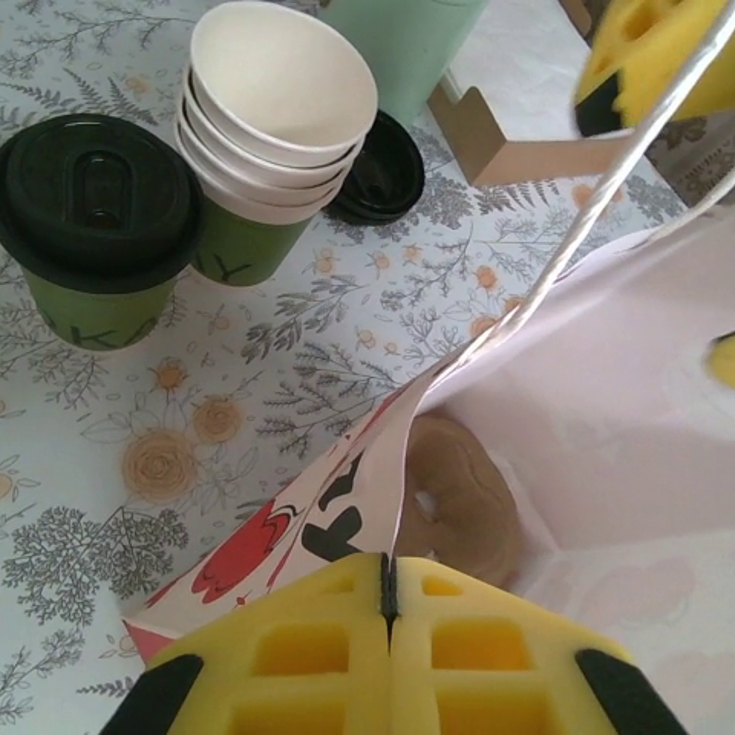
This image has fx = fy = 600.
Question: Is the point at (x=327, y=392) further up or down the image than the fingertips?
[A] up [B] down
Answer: [A]

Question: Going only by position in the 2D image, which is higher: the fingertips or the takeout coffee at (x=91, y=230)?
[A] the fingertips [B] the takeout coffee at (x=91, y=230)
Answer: [B]

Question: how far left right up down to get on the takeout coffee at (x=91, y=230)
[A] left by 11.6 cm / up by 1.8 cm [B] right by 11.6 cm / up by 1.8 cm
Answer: [A]

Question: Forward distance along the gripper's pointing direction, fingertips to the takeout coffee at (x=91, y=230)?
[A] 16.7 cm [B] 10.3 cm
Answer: [A]

